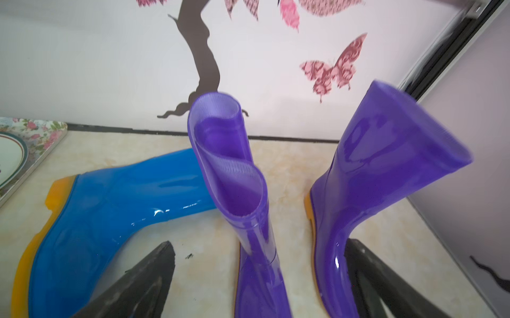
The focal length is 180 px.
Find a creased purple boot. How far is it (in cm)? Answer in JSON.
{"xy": [397, 150], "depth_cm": 21.8}
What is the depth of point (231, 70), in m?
0.464
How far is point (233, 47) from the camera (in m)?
0.430
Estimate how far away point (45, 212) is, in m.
0.306
